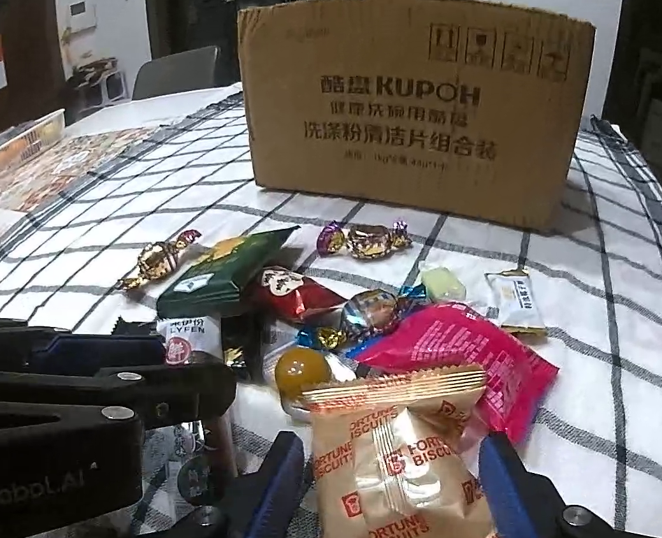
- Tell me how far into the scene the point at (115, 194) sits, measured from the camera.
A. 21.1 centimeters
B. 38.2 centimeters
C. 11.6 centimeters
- B
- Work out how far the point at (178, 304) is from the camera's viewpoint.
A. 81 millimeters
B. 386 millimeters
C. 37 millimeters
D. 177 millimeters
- D
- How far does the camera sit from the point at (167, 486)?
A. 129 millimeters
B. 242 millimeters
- A
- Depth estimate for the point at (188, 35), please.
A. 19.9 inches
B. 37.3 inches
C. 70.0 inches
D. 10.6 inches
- C
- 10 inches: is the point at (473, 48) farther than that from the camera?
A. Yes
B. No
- B
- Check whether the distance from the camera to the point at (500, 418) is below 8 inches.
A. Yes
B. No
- A
